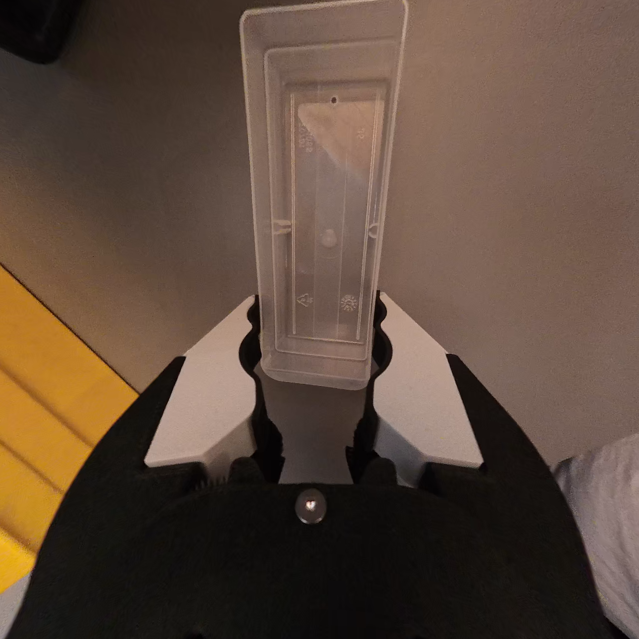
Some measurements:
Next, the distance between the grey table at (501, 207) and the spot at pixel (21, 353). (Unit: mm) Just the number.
293
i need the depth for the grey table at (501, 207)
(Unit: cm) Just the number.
12.9
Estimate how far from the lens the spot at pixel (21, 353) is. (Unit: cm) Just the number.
17.2
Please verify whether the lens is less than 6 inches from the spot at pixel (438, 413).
yes
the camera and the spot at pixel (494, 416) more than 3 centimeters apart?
yes
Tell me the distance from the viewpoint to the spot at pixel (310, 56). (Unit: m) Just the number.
0.113
